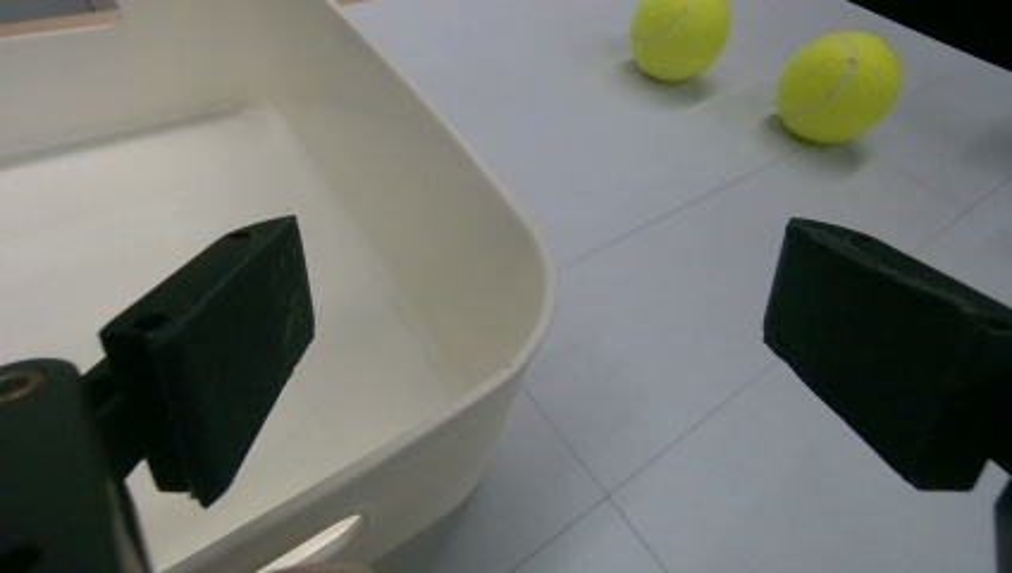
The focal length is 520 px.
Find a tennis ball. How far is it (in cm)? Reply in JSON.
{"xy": [841, 77], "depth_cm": 30.1}
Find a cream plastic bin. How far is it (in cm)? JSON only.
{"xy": [206, 115], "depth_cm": 28.6}
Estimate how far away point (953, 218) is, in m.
0.31
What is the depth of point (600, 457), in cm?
19.0
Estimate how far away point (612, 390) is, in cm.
20.9
